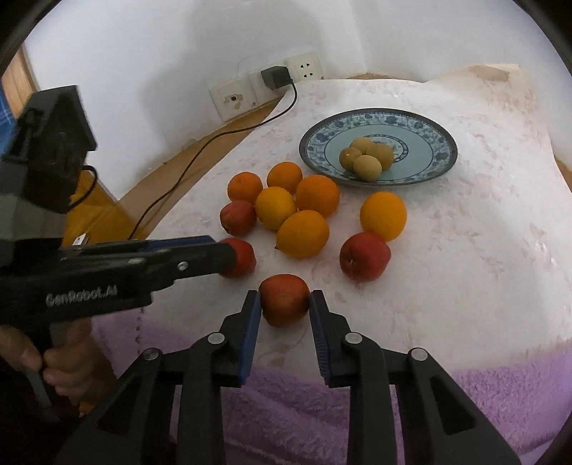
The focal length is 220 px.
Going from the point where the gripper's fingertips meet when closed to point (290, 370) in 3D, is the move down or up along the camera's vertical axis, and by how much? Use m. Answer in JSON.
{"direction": "down", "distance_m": 0.042}

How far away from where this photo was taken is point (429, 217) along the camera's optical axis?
14.8cm

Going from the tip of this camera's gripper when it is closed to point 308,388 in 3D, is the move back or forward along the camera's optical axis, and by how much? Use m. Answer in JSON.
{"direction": "back", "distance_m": 0.030}

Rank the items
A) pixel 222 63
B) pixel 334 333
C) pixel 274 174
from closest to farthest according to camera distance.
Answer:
1. pixel 334 333
2. pixel 274 174
3. pixel 222 63

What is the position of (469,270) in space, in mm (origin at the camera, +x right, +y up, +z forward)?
(127, -22, 112)

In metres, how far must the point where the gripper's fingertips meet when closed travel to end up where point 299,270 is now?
0.033

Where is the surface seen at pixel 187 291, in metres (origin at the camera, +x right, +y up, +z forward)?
(-0.087, -0.046, 0.179)

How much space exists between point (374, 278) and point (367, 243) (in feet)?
0.075

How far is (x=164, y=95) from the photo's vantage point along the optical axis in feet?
1.118

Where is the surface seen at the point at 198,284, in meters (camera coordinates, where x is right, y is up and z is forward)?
(-0.076, -0.039, 0.180)

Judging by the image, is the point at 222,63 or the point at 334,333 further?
the point at 222,63

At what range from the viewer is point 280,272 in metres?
0.162

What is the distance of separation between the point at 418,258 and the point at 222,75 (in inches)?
19.19

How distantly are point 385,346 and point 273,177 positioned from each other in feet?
0.546

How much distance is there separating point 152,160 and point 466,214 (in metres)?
0.562

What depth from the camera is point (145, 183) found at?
409mm

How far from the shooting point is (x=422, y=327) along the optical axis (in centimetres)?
10.5

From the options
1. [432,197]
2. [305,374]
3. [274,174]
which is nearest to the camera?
[305,374]

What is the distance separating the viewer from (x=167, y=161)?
43.6 cm

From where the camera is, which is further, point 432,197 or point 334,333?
point 432,197

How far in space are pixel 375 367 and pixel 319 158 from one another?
209 mm

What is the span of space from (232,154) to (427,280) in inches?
12.17

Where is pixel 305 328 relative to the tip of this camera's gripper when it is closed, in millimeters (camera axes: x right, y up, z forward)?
(11, -19, 2)

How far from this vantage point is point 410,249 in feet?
0.456

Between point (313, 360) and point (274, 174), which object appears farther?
point (274, 174)

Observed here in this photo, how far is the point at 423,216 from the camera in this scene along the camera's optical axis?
0.151 metres

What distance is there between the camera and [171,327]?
160 mm
